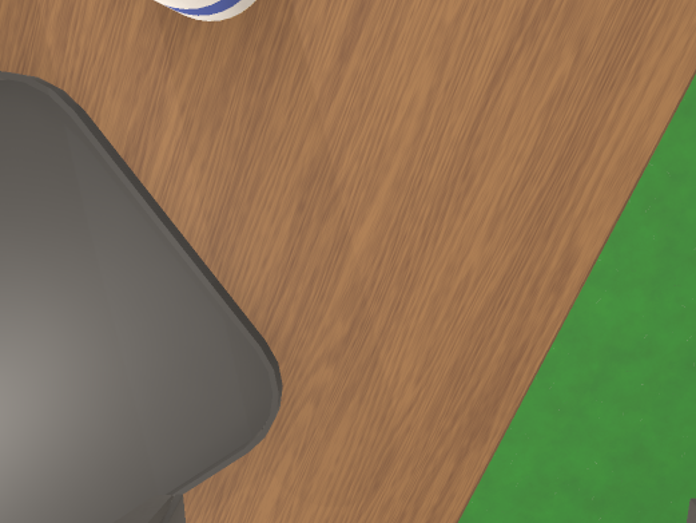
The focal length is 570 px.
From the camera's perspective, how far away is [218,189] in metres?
0.311

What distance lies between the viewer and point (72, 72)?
12.01 inches

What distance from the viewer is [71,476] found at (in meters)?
0.359

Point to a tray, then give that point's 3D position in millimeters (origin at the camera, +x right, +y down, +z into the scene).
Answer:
(76, 336), at (-157, 43, 336)

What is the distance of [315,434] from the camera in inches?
13.30

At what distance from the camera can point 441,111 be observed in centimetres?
28.9

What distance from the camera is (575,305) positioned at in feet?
3.428

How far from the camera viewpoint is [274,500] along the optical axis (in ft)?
1.152

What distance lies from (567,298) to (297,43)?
0.636 ft

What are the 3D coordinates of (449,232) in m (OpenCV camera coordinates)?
(0.054, -0.016, 0.302)

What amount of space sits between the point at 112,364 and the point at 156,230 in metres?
0.087

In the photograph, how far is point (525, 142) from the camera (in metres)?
0.288

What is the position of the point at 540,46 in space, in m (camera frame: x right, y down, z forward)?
(0.094, -0.105, 0.277)
